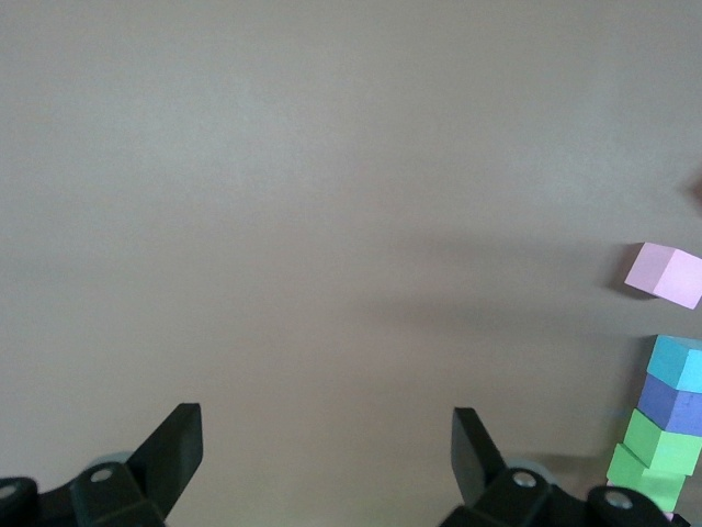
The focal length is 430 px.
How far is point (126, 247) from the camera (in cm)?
58.9
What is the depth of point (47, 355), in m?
0.620
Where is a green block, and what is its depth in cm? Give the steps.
Location: (664, 450)
Edges: (651, 469), (667, 431)
Size in pixels = √((667 - 651)² + (469 - 431)²) = 41 px
Actual size ≈ 5.8 cm
Depth = focal length × actual size / size in pixels = 430 × 5.8 / 41 = 60.8 cm
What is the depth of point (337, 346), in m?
0.615
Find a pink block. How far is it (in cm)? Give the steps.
Location: (664, 271)
Edges: (660, 296), (678, 249)
Size in pixels = √((678 - 660)² + (296 - 249)²) = 50 px
Actual size ≈ 6.2 cm
Depth = focal length × actual size / size in pixels = 430 × 6.2 / 50 = 53.3 cm
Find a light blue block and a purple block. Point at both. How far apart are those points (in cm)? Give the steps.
Light blue block: pixel (676, 359), depth ≈ 57.0 cm
Purple block: pixel (674, 408), depth ≈ 56.6 cm
Difference in the image plane ≈ 6.6 cm
Depth difference = 57.0 - 56.6 = 0.4 cm
Total distance = √(difference in the image plane² + depth difference²) = √(6.6² + 0.4²) = 6.6 cm
